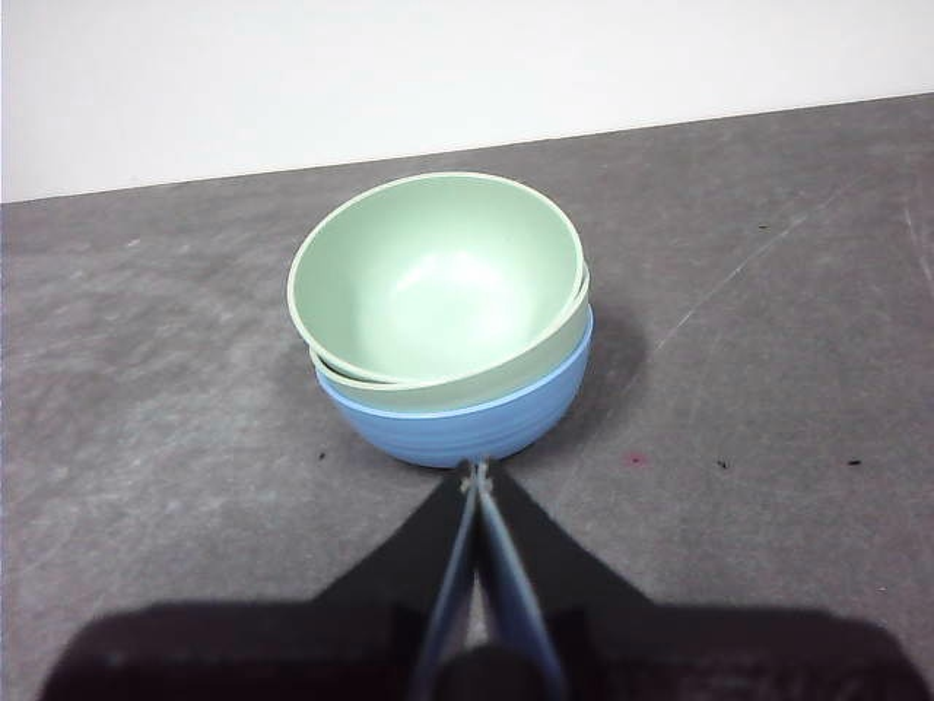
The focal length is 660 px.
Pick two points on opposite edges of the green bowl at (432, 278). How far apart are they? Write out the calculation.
Actual size ≈ 13.2 cm
Edges: (289, 277), (581, 277)
Size in the image = 581 - 289 = 292 px
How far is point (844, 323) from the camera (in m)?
0.36
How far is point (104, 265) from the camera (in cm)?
63.8
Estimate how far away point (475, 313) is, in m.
0.36
